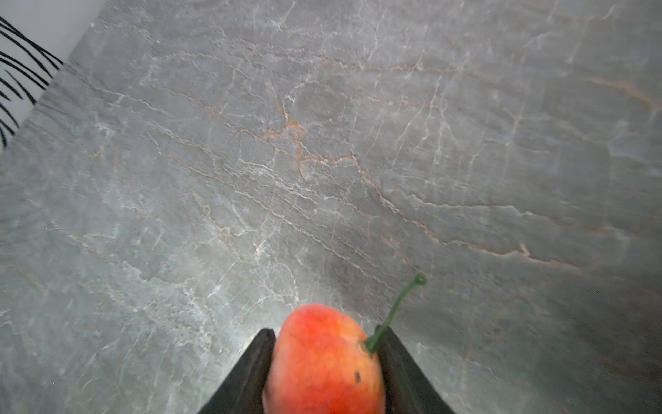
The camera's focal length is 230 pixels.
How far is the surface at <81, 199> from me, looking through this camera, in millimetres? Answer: 205
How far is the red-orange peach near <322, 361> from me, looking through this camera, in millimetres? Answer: 68
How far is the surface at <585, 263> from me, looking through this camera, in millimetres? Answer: 112
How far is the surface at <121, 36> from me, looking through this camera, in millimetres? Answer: 228
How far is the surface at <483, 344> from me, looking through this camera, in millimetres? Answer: 117
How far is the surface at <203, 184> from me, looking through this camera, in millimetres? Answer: 175
